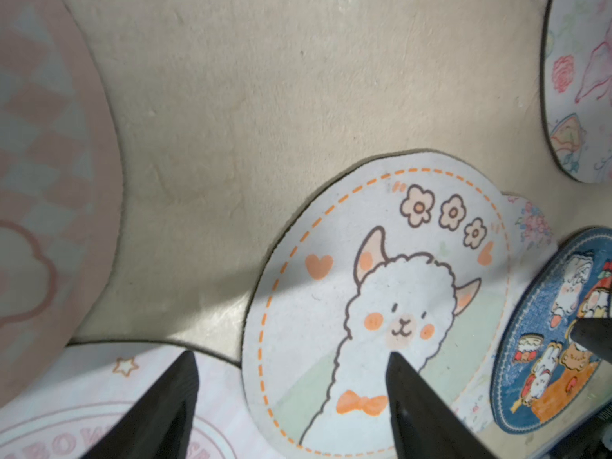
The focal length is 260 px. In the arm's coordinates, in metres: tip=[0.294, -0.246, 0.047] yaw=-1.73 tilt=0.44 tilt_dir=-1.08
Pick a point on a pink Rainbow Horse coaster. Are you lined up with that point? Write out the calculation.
Pink Rainbow Horse coaster: pixel (29, 174)
Spot straight below the gripper: (280, 321)
Offset right in the picture ~ -0.077 m
Offset up in the picture ~ 0.066 m
Picture right, in the arm's axes = (cos(yaw), sin(yaw)) = (cos(-1.73), sin(-1.73)) = (-0.159, -0.987)
Picture up, in the arm's axes = (-sin(yaw), cos(yaw)) = (0.987, -0.159)
Move = offset right * picture right + offset up * picture up = -0.077 * (-0.159, -0.987) + 0.066 * (0.987, -0.159) = (0.077, 0.066) m
Goal = tip + move = (0.294, -0.246) + (0.077, 0.066) = (0.371, -0.180) m
Length of the move = sqrt(0.077**2 + 0.066**2) = 0.101 m
Lined up (within 0.02 m)? 0.101 >= 0.02, so no
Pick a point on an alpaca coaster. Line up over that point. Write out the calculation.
Alpaca coaster: pixel (387, 273)
Spot straight below the gripper: (280, 321)
Offset right in the picture ~ 0.059 m
Offset up in the picture ~ 0.013 m
Picture right, in the arm's axes = (cos(yaw), sin(yaw)) = (cos(-1.73), sin(-1.73)) = (-0.159, -0.987)
Picture up, in the arm's axes = (-sin(yaw), cos(yaw)) = (0.987, -0.159)
Move = offset right * picture right + offset up * picture up = 0.059 * (-0.159, -0.987) + 0.013 * (0.987, -0.159) = (0.003, -0.060) m
Goal = tip + move = (0.294, -0.246) + (0.003, -0.060) = (0.297, -0.306) m
Length of the move = sqrt(0.003**2 + (-0.060)**2) = 0.060 m
Already lined up (within 0.02 m)? 0.060 >= 0.02, so no
